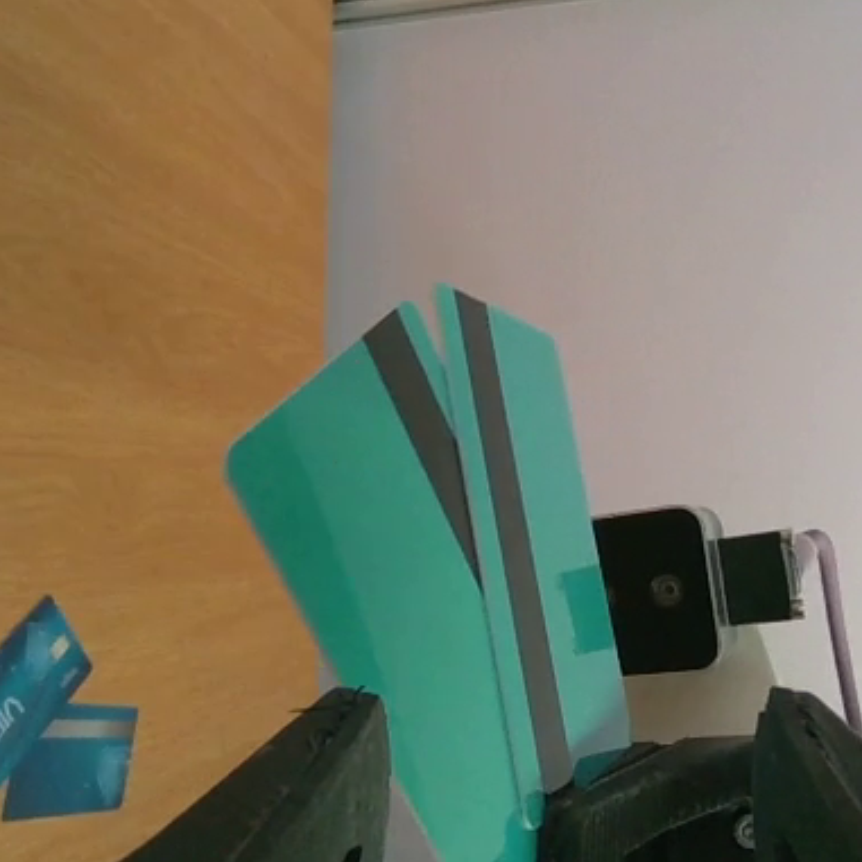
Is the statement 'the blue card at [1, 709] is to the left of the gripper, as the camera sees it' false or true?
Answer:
true
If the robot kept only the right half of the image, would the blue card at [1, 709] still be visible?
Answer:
no
